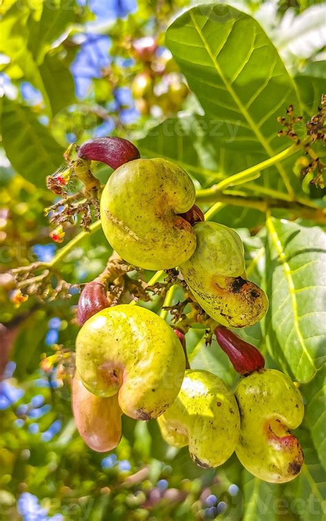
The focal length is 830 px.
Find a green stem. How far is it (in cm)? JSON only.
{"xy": [248, 172], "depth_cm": 32.5}
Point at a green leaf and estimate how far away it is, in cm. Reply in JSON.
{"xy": [234, 73], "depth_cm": 33.8}
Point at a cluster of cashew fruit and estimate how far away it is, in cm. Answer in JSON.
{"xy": [158, 352], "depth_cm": 25.1}
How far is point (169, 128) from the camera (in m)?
0.374
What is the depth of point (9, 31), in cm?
41.9
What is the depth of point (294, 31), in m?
0.360
